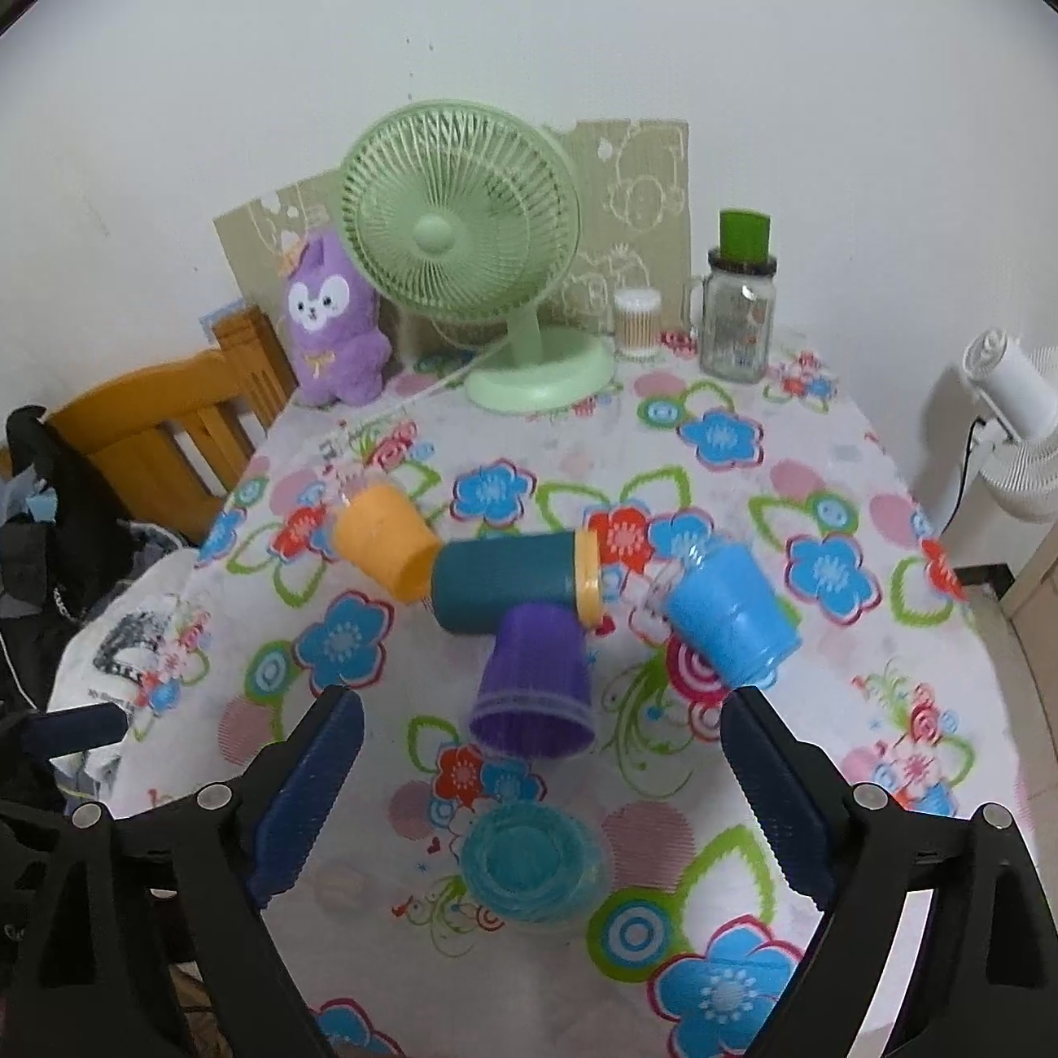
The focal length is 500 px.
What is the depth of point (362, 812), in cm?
27.1
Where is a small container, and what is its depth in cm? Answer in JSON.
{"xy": [636, 310], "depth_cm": 50.2}
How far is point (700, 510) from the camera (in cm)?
39.0
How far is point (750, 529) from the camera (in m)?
0.370
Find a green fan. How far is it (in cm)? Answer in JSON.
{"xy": [461, 207], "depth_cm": 30.3}
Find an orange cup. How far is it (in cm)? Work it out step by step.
Location: (379, 531)
Edge pixels: (362, 570), (413, 504)
Size in pixels = sqrt((413 - 362)**2 + (570 - 504)**2) = 83 px
Actual size ~ 6.1 cm
Distance = focal length * actual size / size in pixels = 500 * 6.1 / 83 = 36.7 cm
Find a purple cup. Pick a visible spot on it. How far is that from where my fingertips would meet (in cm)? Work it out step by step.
Where the fingertips would meet: at (544, 694), depth ~ 12.9 cm
Purple cup: at (542, 725), depth ~ 26.6 cm
Ahead = object depth - fingertip depth = 26.6 - 12.9 = 13.7 cm
Right of the fingertips ~ 0.0 cm
Down from the fingertips ~ 5.6 cm
Total distance = sqrt(ahead**2 + right**2 + down**2) = sqrt(13.7**2 + 0.0**2 + 5.6**2) = 14.8 cm
